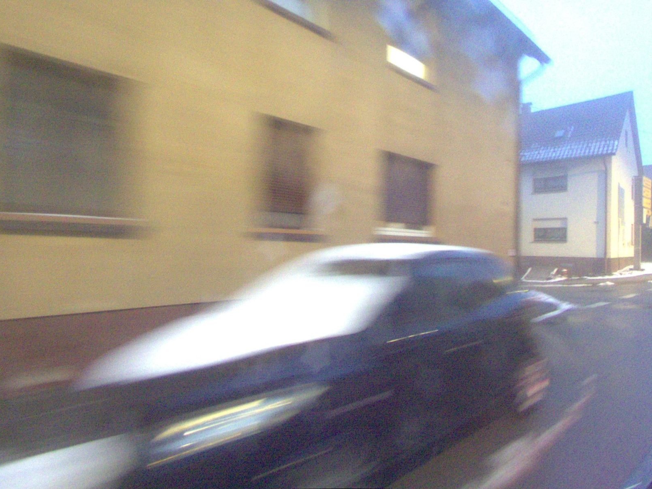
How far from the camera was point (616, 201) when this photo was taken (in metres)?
20.1

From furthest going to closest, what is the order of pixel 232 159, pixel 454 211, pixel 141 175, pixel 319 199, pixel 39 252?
pixel 454 211 > pixel 319 199 > pixel 232 159 > pixel 141 175 > pixel 39 252

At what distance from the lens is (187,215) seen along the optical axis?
479 cm

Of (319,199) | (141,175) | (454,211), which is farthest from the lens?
(454,211)

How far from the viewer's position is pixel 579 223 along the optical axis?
21083mm

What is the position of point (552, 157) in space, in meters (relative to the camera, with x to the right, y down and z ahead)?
(12.38, -4.55, 21.51)

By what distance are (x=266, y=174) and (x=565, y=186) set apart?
21.3m

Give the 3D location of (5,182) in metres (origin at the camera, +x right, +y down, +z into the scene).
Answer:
(-2.94, -0.55, 3.86)

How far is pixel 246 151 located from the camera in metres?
5.26

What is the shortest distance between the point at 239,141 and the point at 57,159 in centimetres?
194

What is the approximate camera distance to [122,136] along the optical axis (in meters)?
4.50

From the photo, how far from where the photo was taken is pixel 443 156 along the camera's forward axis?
8234 millimetres

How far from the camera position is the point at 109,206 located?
14.5ft

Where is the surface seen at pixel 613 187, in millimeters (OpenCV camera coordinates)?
(14698, -2818, 19976)

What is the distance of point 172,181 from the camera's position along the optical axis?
184 inches

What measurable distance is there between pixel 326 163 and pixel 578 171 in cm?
2038

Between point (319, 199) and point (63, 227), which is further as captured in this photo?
point (319, 199)

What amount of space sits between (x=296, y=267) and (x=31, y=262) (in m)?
2.49

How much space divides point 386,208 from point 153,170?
4045 mm

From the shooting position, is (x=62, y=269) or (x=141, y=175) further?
(x=141, y=175)

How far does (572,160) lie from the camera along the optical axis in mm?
21310

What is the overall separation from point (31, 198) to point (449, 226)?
23.0ft
